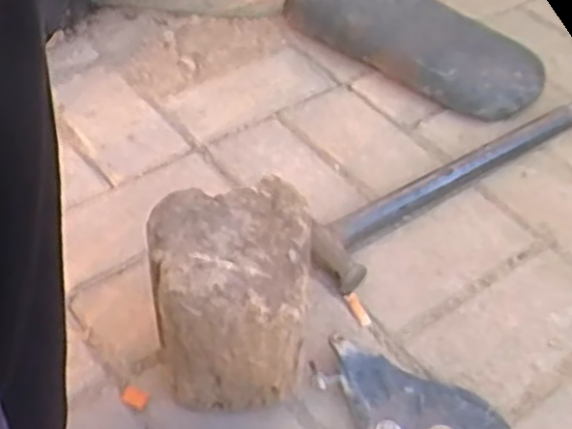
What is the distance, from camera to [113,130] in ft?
2.675

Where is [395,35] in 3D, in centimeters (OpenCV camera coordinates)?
(14.4, -23.5, 97.7)

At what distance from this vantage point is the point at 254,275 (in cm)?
49.5

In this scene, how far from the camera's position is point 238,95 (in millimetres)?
880

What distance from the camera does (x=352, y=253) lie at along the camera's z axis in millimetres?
683

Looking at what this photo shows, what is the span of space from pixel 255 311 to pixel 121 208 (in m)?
0.301

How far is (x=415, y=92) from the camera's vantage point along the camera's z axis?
0.881m

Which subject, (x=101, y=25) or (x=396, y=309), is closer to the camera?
(x=396, y=309)

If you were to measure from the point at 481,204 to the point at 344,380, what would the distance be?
0.883 ft

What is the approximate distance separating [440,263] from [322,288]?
0.117 metres

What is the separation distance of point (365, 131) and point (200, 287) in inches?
16.43

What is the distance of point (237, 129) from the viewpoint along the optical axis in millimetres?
820

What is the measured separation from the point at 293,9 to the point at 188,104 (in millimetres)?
240

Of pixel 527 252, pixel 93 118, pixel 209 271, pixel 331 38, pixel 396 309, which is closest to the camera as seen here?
pixel 209 271

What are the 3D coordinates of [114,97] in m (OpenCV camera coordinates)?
(-0.202, -0.139, 0.871)

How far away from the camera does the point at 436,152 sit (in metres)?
0.818

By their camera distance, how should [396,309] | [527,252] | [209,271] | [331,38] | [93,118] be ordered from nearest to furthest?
[209,271]
[396,309]
[527,252]
[93,118]
[331,38]

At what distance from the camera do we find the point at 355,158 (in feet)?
2.603

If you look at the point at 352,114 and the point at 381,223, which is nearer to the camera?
the point at 381,223

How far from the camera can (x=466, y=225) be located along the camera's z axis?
72.9cm

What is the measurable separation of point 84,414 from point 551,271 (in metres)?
0.438

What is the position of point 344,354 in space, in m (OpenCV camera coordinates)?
(0.047, 0.112, 0.595)

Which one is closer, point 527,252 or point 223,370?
point 223,370
